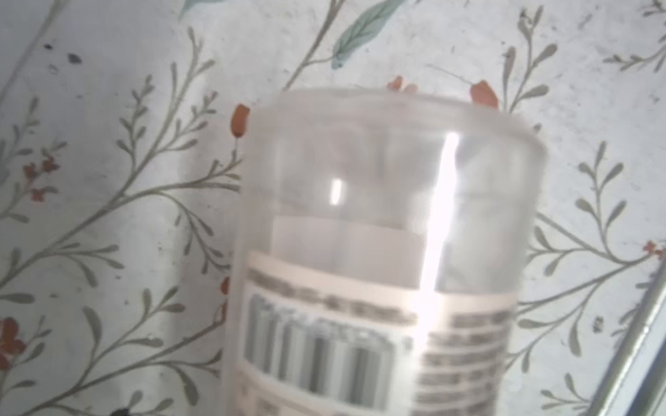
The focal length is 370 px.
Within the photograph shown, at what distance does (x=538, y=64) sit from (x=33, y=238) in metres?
0.156

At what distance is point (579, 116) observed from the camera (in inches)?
4.81

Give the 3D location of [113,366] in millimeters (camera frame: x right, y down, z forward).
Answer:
(-67, 45, 106)

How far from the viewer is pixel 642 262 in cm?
13.0

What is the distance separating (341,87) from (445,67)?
0.104 ft

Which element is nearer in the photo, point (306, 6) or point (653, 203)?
point (306, 6)

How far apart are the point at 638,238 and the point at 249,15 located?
5.50 inches

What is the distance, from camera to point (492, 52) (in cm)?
11.5

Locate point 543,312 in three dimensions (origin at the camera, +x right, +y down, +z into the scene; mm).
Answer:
(69, 33, 126)

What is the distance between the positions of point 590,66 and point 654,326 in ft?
0.278

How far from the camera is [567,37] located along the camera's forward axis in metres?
0.119

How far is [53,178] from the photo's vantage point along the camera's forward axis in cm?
9.9

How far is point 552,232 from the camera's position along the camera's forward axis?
124mm

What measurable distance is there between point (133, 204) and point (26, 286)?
3.8 cm

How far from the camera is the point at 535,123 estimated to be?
12.0cm

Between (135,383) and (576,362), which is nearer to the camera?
(135,383)

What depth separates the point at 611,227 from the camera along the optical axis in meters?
0.127

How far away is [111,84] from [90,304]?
0.197 feet

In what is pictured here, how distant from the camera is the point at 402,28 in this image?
4.36 inches

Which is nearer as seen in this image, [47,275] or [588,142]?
[47,275]

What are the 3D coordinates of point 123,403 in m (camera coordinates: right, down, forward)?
(-0.065, 0.057, 0.107)
